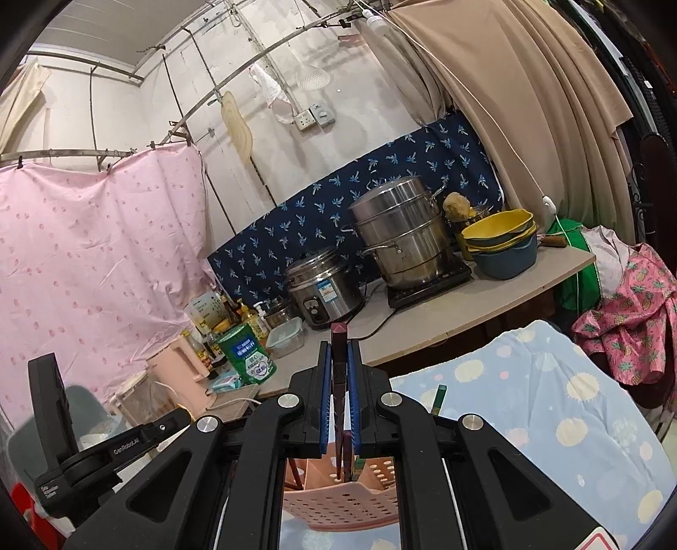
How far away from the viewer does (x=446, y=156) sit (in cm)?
92.4

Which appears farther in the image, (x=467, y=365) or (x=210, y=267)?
(x=210, y=267)

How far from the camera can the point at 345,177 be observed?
1046mm

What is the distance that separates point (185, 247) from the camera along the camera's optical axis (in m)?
1.091

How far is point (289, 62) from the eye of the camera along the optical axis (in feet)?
3.237

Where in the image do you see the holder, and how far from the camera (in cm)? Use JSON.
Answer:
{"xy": [338, 503], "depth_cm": 21.3}

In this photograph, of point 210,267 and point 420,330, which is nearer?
point 420,330

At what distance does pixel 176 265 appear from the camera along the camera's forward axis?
1.046 meters

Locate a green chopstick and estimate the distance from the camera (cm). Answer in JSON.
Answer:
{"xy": [440, 398], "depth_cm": 18.6}

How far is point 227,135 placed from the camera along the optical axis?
1153 millimetres

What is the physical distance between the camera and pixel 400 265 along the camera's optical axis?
30.27 inches

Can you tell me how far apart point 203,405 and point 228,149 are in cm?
122.2

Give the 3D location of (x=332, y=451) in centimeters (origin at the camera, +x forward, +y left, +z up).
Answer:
(26.6, 0.9, -19.8)

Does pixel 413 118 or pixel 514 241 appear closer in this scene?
pixel 514 241

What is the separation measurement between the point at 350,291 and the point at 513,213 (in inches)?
24.94

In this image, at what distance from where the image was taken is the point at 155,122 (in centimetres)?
113.9

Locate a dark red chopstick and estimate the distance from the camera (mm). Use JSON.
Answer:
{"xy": [338, 334], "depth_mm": 123}

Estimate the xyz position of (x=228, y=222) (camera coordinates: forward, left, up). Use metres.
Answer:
(1.302, 0.603, 0.336)

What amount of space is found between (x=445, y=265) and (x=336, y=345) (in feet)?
2.443

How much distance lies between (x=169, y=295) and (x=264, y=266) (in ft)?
1.596
